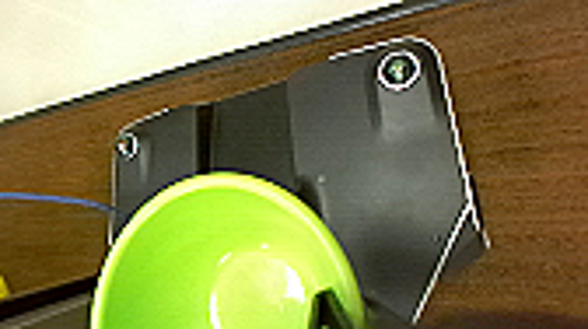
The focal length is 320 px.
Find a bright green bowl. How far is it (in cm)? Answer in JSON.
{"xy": [225, 257], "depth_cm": 18.2}
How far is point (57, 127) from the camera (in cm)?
103.5
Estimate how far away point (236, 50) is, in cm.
84.9
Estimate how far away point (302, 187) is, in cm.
48.2
